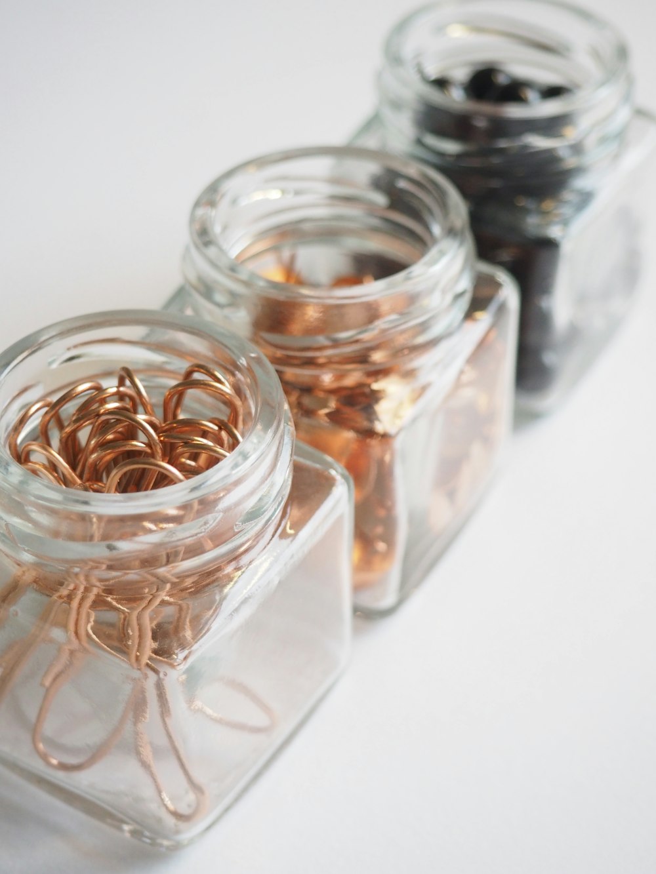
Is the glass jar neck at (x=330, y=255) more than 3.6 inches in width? No.
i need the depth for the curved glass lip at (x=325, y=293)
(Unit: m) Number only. 0.240
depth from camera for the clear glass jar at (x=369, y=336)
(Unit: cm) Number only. 24.4
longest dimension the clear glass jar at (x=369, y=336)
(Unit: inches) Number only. 2.3
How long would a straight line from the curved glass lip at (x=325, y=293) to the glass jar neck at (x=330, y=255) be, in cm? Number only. 4.0
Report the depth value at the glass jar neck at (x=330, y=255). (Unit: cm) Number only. 27.9
